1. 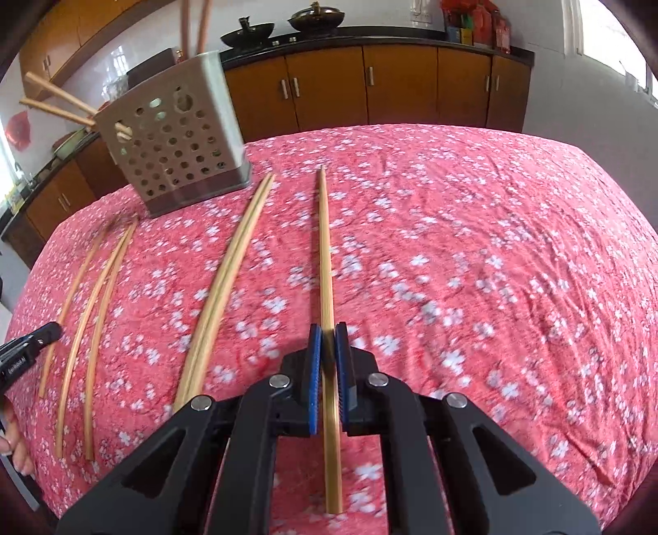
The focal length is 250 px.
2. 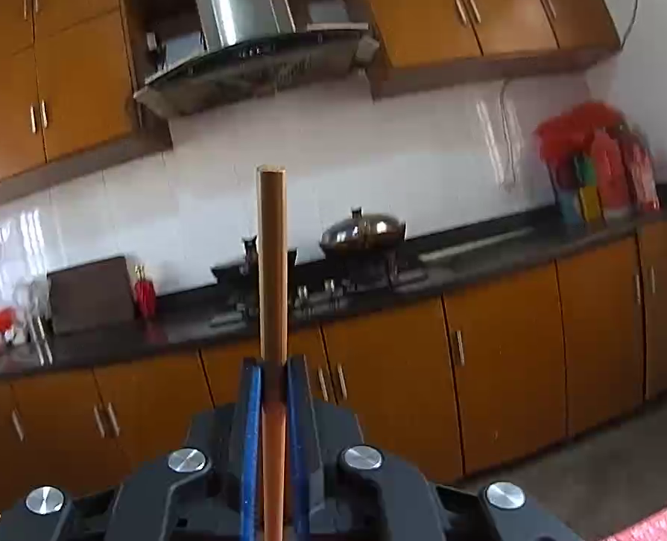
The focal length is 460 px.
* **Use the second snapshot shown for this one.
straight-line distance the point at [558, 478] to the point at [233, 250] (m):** 1.558
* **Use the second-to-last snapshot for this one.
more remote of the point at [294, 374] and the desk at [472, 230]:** desk at [472, 230]
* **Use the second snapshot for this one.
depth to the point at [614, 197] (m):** 1.595
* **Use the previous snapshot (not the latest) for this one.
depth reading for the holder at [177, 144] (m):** 0.185
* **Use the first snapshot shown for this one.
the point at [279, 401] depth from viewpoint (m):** 0.072
